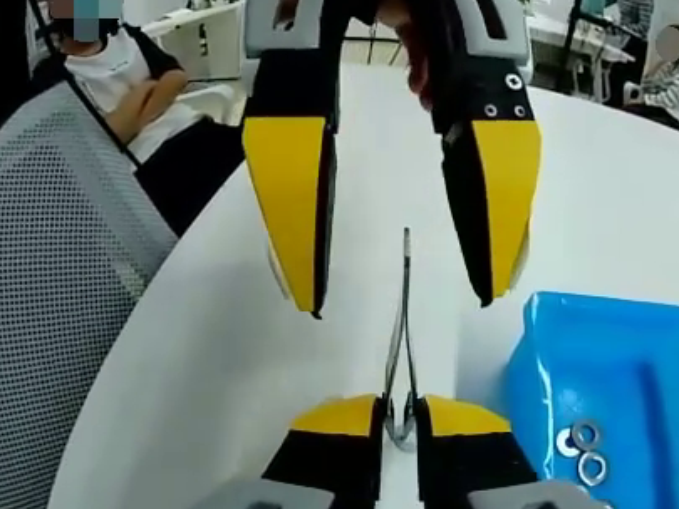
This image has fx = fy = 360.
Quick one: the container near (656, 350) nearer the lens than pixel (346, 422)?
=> No
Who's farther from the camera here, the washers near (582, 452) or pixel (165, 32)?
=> Pixel (165, 32)
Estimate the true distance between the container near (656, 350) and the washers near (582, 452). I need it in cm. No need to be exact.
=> 8 centimeters
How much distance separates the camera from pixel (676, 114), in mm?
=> 1127 millimeters
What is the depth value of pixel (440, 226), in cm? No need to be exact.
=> 26 centimeters
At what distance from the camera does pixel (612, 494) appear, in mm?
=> 106 millimeters
